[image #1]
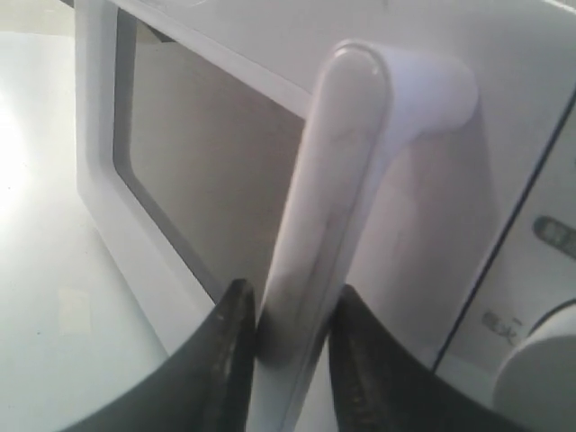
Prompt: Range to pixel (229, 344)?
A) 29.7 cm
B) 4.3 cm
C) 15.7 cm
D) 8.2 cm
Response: D) 8.2 cm

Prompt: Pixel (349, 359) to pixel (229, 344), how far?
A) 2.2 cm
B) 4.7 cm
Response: A) 2.2 cm

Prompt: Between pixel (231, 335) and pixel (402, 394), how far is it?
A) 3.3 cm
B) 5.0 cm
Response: A) 3.3 cm

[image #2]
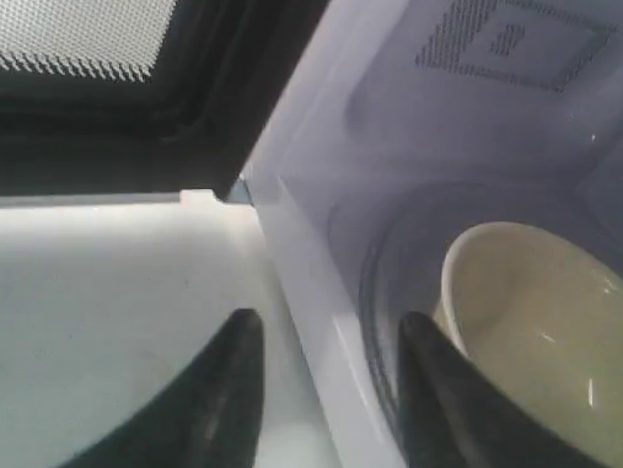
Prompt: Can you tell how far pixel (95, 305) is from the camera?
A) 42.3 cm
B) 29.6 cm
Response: B) 29.6 cm

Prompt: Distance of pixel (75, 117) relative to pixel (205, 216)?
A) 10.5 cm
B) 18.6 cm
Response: A) 10.5 cm

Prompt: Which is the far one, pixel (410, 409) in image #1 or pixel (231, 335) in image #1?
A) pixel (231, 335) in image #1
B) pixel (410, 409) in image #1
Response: A) pixel (231, 335) in image #1

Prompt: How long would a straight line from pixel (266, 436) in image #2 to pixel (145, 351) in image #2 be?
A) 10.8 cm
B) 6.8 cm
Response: B) 6.8 cm

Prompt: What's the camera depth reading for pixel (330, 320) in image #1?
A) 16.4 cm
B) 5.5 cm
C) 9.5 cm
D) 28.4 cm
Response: C) 9.5 cm

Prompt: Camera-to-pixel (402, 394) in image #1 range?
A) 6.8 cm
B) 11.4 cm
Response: A) 6.8 cm

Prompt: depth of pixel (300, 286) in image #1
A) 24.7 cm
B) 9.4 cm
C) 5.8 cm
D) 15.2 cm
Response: B) 9.4 cm

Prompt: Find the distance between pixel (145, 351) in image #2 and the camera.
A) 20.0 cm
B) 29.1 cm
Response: B) 29.1 cm

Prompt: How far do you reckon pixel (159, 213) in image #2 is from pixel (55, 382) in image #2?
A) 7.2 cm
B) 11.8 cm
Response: B) 11.8 cm

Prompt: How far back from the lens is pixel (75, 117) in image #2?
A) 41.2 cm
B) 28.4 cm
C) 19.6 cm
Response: B) 28.4 cm

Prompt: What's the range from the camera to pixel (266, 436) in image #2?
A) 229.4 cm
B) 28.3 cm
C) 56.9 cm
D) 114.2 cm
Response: B) 28.3 cm

